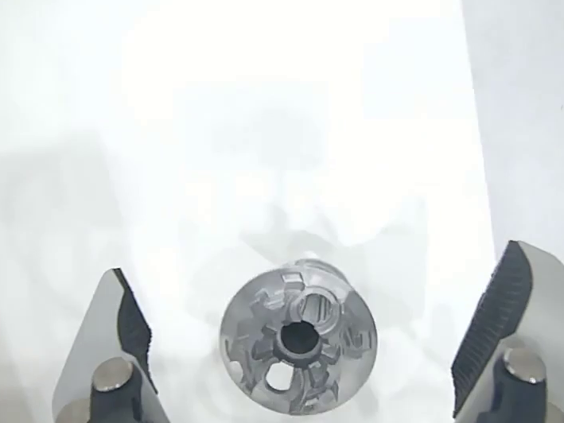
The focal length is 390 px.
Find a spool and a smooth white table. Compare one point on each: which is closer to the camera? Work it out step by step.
Spool: pixel (297, 343), depth ~ 13.8 cm
Smooth white table: pixel (66, 54), depth ~ 17.7 cm
Compare the depths: 13.8 < 17.7
Answer: spool
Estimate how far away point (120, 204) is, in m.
0.188
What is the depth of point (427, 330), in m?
0.190
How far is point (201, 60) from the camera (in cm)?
17.5
